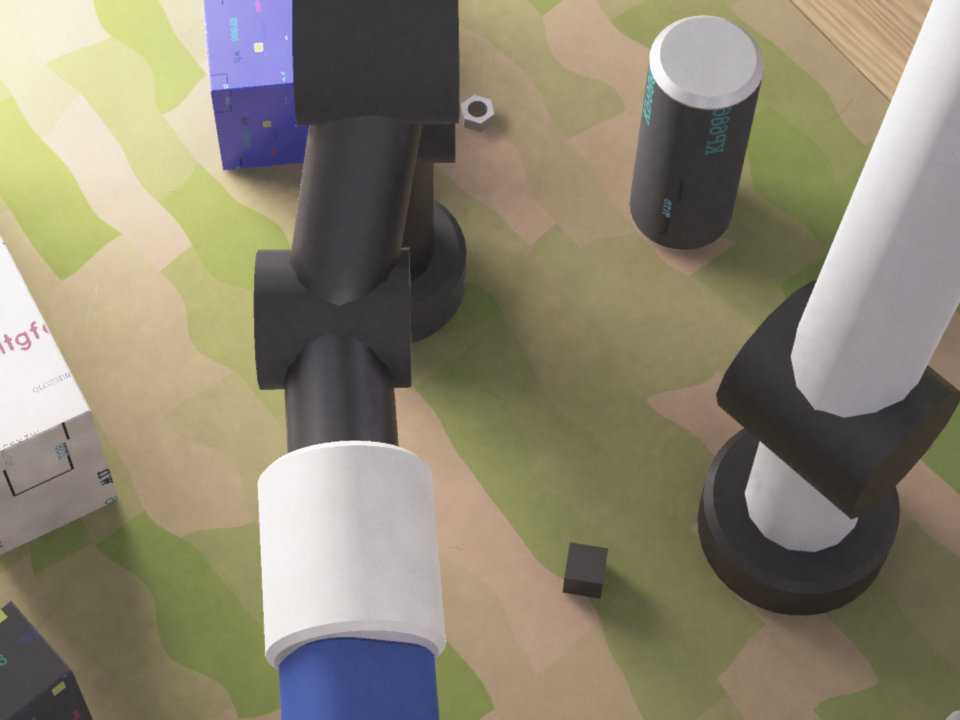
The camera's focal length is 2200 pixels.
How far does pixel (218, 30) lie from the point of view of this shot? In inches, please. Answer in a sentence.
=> I'd say 43.2 inches.
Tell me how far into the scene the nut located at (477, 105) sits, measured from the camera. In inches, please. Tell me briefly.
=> Depth: 45.6 inches.
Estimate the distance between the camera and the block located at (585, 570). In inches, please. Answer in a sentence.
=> Its depth is about 40.1 inches.
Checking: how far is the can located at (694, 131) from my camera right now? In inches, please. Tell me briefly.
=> Estimated at 40.3 inches.
